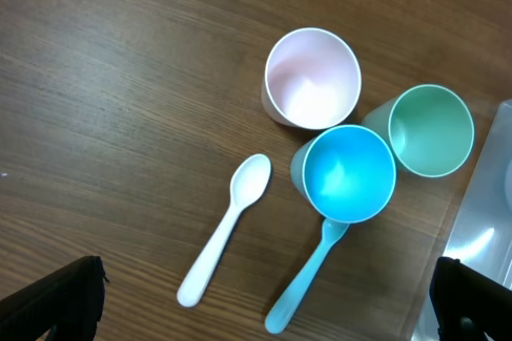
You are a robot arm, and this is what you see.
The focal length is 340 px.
Suppose the blue cup @ (x=343, y=167) was accidentally set down in the teal cup @ (x=422, y=122)'s spot. To return it, should it go left or right in this view? -> left
Is the teal cup @ (x=422, y=122) inside a full-height crop that spans from the image's right edge to the gripper? -> yes
Suppose you stand behind the camera facing the same way. Which shoulder, left or right, is the blue cup @ (x=343, y=167) closer to? -> right
